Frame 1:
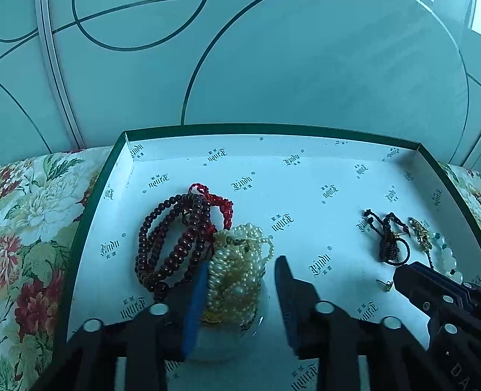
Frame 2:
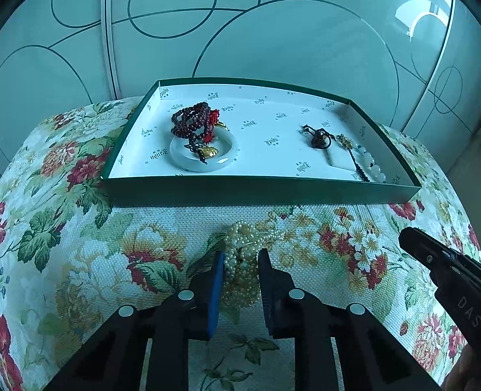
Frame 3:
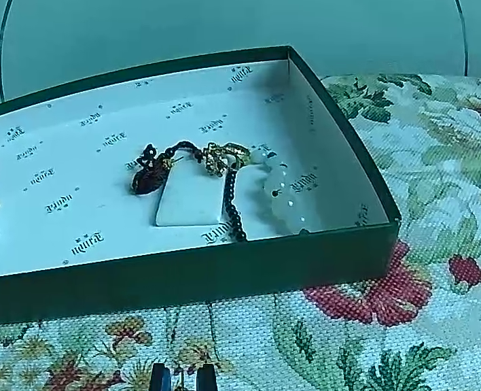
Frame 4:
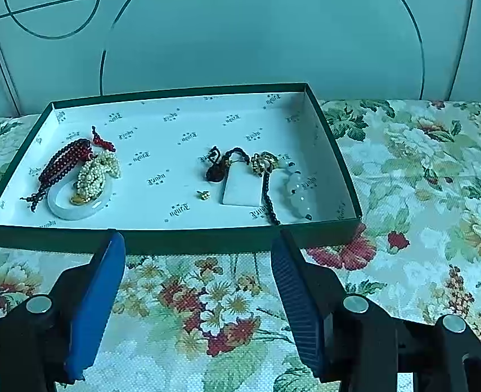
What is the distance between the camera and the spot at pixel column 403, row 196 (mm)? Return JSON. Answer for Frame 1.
{"value_mm": 195}

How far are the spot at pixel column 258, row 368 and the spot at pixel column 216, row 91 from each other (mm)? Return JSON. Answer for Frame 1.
{"value_mm": 252}

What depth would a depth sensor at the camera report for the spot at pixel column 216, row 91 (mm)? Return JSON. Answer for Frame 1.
{"value_mm": 235}

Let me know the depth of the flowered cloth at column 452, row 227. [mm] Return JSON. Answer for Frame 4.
{"value_mm": 290}

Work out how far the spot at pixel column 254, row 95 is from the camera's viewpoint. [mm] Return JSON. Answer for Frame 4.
{"value_mm": 405}

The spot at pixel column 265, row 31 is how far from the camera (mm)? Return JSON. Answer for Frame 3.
{"value_mm": 372}

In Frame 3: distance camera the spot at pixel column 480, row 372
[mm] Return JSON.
{"value_mm": 142}

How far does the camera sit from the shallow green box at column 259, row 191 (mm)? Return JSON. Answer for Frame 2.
{"value_mm": 148}

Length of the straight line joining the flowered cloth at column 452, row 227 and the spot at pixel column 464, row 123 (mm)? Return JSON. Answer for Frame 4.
{"value_mm": 201}

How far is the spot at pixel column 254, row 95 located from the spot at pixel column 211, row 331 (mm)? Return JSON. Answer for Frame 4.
{"value_mm": 277}

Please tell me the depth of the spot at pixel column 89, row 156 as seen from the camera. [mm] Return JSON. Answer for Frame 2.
{"value_mm": 184}

